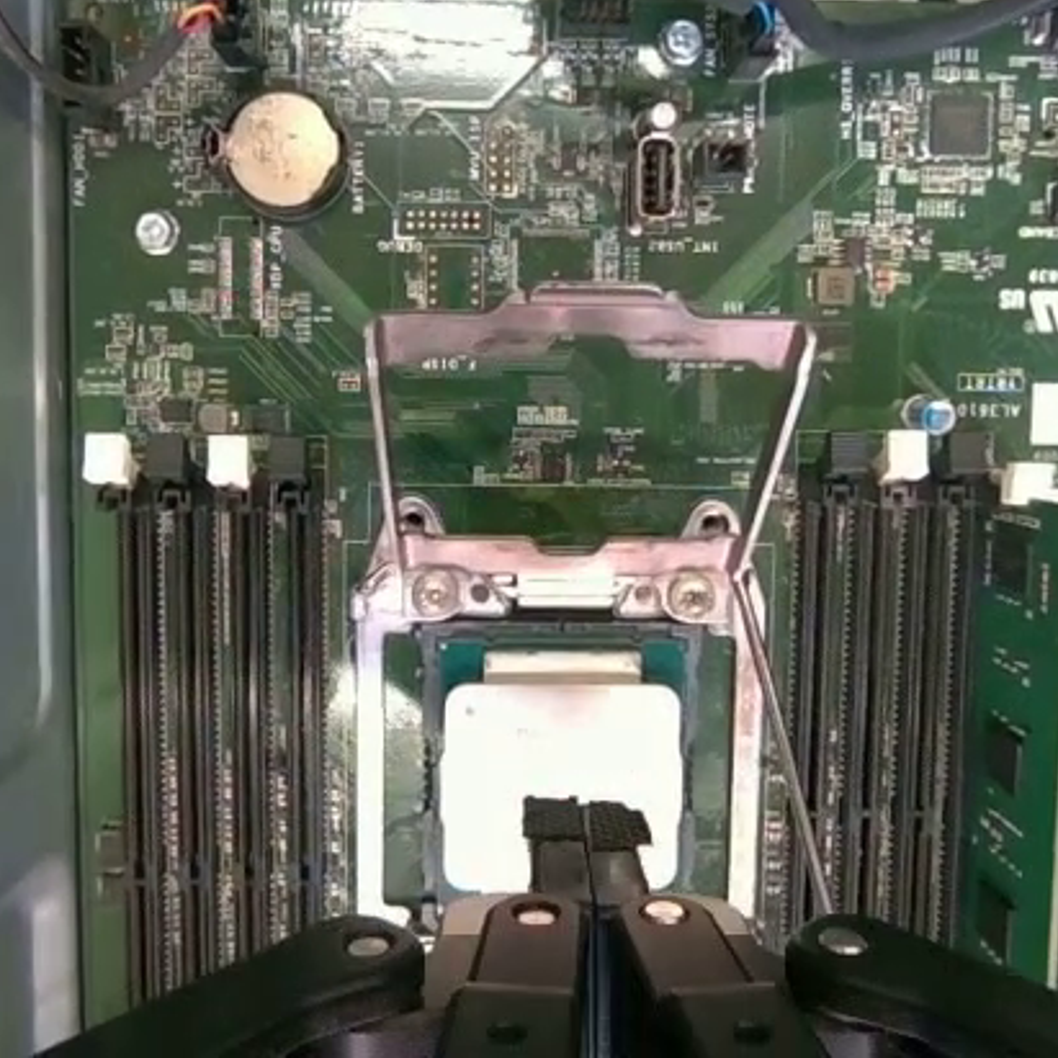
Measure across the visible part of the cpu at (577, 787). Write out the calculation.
Real size ≈ 4.5 cm
Endpoints: (438, 787), (683, 787)
Size in the image = 683 - 438 = 245 px
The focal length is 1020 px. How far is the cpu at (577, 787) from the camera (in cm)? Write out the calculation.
Depth = focal length * real size / size in the image = 1020 * 4.5 / 245 = 18.7 cm
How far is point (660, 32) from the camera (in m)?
0.186
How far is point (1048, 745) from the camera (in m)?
0.166
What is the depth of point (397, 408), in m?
0.189
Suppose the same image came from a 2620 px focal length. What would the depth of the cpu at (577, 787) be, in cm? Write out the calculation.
Depth = focal length * real size / size in the image = 2620 * 4.5 / 245 = 48.1 cm
